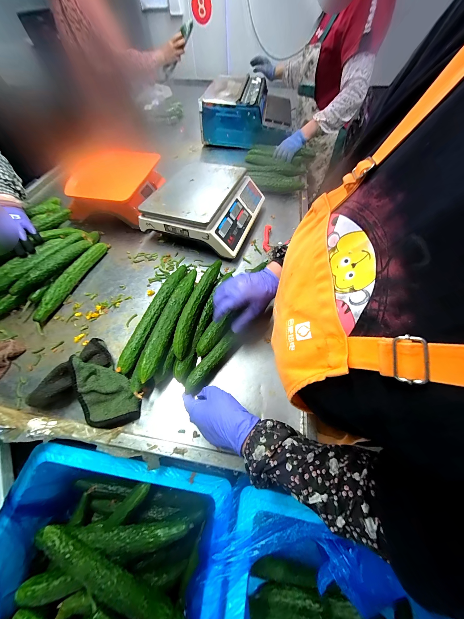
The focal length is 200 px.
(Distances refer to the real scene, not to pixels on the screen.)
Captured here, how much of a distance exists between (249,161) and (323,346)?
1.011m

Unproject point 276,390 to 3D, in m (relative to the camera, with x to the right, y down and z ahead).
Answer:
(0.091, 0.164, 0.410)

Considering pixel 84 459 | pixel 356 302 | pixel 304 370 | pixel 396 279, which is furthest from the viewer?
pixel 84 459

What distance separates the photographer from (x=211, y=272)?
1.672 ft

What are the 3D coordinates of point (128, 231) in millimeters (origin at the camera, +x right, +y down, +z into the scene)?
(-346, -263, 681)

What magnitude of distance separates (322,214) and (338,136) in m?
1.084

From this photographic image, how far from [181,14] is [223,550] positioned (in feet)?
8.313

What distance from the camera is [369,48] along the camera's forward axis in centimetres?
68.2

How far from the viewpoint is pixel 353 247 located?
188 millimetres

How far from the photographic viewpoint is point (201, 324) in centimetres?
46.2

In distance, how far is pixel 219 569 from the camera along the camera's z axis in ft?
1.045

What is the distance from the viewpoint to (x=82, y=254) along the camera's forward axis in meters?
0.576

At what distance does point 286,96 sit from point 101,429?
1.686 meters

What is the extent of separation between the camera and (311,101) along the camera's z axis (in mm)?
882

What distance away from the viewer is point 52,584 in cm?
34.0

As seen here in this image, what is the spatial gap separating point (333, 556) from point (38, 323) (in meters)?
0.783

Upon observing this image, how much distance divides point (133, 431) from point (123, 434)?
0.024 meters

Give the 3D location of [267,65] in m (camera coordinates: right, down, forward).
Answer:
(0.185, -1.258, 1.048)

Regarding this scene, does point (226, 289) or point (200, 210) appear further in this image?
point (200, 210)

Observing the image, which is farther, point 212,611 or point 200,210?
point 200,210

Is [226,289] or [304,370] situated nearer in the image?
[304,370]

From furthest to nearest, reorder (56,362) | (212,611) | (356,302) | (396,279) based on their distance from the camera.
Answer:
1. (56,362)
2. (212,611)
3. (356,302)
4. (396,279)

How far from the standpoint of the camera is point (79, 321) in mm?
504
